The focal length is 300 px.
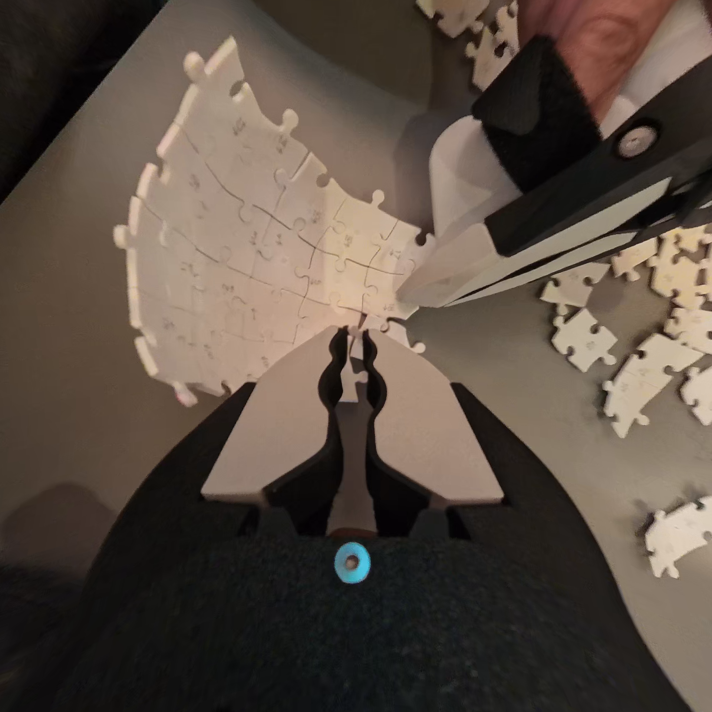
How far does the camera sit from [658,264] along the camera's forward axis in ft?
0.556

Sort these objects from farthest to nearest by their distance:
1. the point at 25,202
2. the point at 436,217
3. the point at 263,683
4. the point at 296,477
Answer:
the point at 25,202 > the point at 436,217 > the point at 296,477 > the point at 263,683

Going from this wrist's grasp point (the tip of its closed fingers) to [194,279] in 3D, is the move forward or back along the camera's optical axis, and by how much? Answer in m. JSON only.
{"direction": "back", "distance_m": 0.047}

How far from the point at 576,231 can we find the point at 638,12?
1.88 inches

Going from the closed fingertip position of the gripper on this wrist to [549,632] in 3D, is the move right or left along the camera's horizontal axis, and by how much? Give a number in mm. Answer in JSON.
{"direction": "right", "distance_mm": 28}

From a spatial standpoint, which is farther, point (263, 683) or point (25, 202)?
point (25, 202)

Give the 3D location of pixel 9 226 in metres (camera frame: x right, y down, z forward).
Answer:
(-0.162, -0.061, 0.139)

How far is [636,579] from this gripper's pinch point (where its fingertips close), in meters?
0.218

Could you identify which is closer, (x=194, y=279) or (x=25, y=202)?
(x=194, y=279)

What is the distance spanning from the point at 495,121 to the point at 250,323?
4.10 inches

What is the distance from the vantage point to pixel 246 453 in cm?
7.1

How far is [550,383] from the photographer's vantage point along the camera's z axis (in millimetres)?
167

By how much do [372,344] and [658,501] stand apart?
7.95 inches

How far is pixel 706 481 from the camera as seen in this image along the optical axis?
177mm

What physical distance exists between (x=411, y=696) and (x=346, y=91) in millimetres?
214

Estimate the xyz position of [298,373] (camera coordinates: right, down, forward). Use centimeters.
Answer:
(-1.9, 0.6, 9.7)

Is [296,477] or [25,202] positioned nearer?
[296,477]

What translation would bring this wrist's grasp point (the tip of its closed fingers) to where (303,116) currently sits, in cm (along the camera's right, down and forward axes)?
(-2.6, -11.2, 0.9)

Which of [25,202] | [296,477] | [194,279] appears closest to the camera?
[296,477]

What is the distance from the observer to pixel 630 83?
8.4 cm

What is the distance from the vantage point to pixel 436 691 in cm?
3.7

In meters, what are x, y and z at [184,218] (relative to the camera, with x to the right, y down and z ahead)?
(-0.051, -0.041, 0.089)

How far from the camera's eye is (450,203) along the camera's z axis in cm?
11.3

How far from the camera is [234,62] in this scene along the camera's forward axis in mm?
80

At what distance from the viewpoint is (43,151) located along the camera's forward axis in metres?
0.145

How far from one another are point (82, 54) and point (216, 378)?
0.177 m

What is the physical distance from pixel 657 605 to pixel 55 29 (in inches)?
16.66
